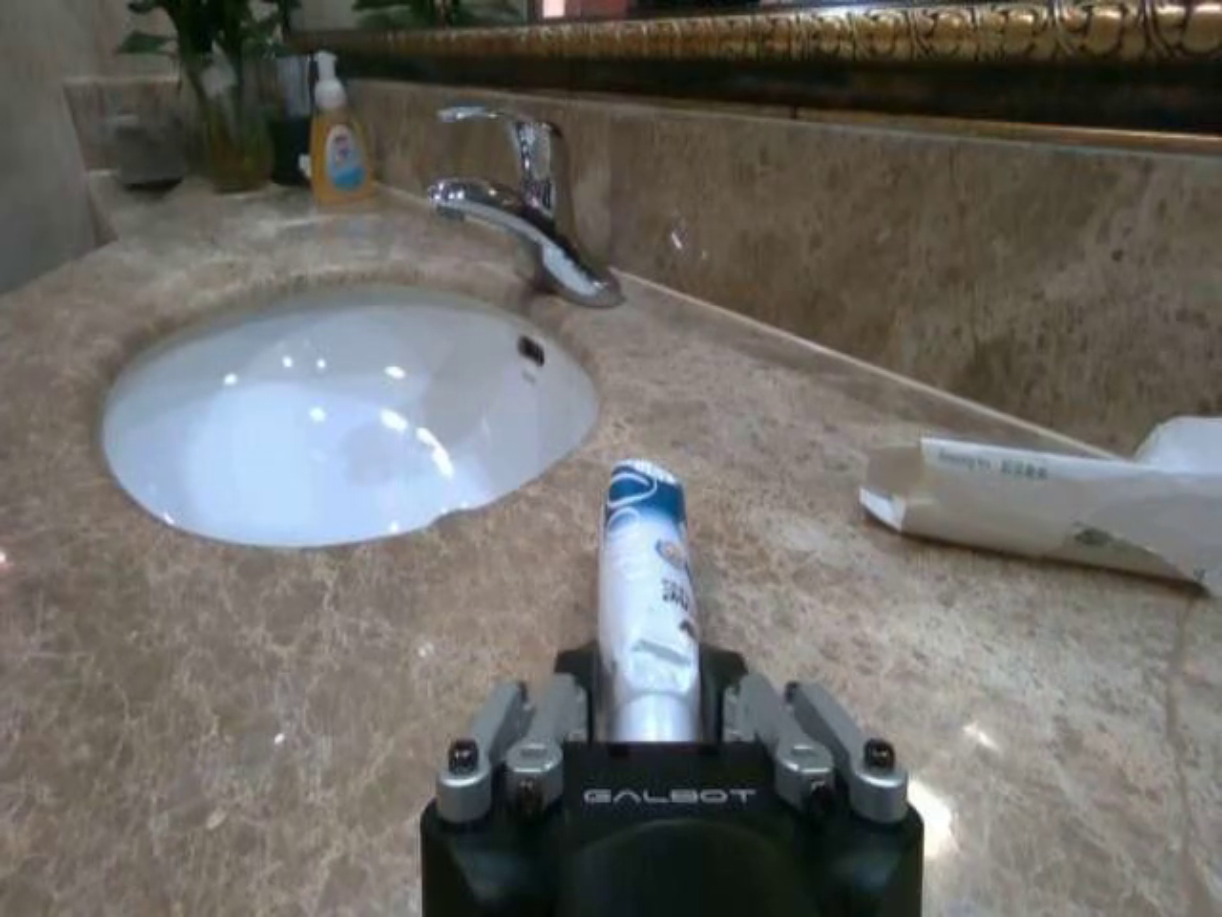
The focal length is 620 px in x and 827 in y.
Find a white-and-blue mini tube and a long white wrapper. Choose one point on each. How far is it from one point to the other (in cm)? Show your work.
White-and-blue mini tube: at (644, 583), depth ≈ 21.9 cm
Long white wrapper: at (1041, 501), depth ≈ 26.5 cm
Gap across the image ≈ 17.5 cm
Depth gap = 26.5 − 21.9 = 4.6 cm
Straight-line distance = √(gap across the image² + depth gap²) = √(17.5² + 4.6²) = 18.1 cm
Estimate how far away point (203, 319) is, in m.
0.62
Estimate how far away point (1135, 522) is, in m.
0.26
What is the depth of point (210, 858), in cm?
18.4
